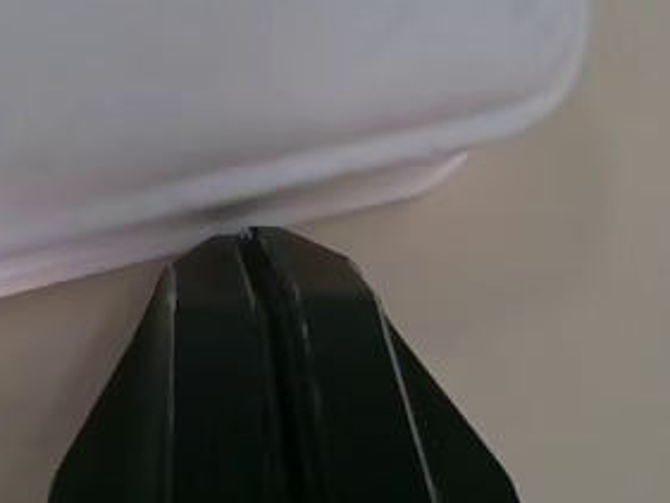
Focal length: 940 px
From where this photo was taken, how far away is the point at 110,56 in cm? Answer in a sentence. The estimated depth of the point at 110,56 from the camera is 8.7 centimeters.
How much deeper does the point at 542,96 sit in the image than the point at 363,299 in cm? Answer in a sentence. The distance from the camera to the point at 542,96 minus the distance to the point at 363,299 comes out to 3.0 centimeters.
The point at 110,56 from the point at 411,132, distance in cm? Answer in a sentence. The estimated distance from the point at 411,132 to the point at 110,56 is 3.1 centimeters.
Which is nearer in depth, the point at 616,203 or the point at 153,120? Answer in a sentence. Checking the point at 616,203 against the point at 153,120, the one with less depth is the point at 153,120.
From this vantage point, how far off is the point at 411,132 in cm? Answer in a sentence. The distance from the camera to the point at 411,132 is 9.5 centimeters.
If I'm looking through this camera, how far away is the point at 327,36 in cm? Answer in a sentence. In camera coordinates, the point at 327,36 has a depth of 9.4 centimeters.
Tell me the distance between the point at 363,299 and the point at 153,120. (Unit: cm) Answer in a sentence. The point at 153,120 lies at a distance from the point at 363,299 of about 2.8 centimeters.
